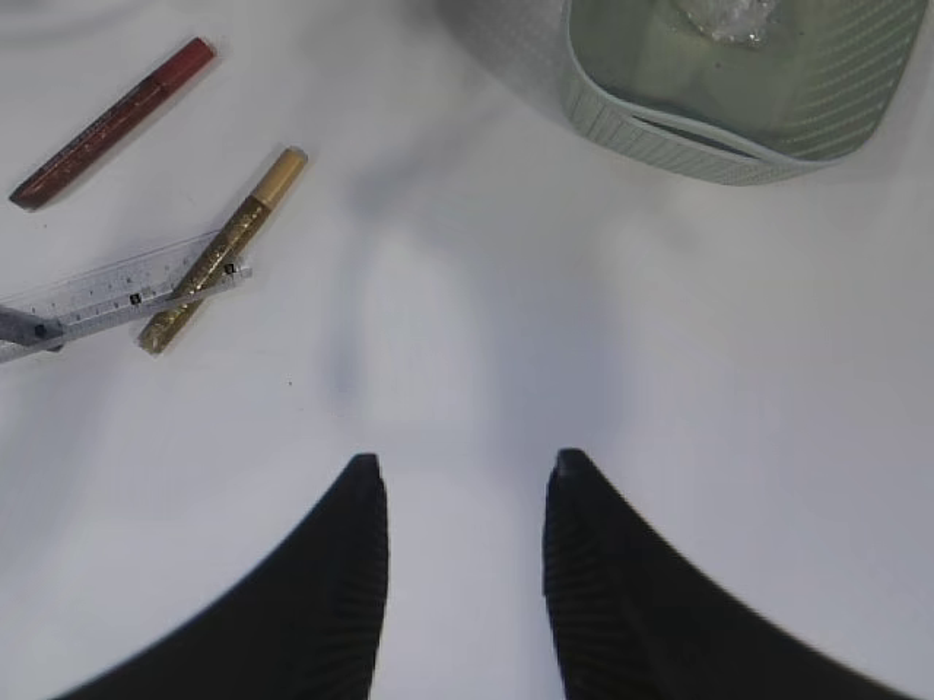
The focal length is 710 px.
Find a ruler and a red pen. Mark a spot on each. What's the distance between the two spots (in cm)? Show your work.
Ruler: at (108, 298), depth ≈ 38.2 cm
Red pen: at (63, 168), depth ≈ 38.2 cm
Gap across the image ≈ 7.3 cm
Depth gap = 38.2 - 38.2 = 0.0 cm
Total distance = √(gap across the image² + depth gap²) = √(7.3² + 0.0²) = 7.3 cm
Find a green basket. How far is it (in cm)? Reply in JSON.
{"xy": [692, 105], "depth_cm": 40.2}
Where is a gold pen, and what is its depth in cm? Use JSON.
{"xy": [238, 232], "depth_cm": 37.9}
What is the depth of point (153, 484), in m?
0.379
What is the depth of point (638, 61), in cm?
40.2
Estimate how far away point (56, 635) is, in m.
0.372
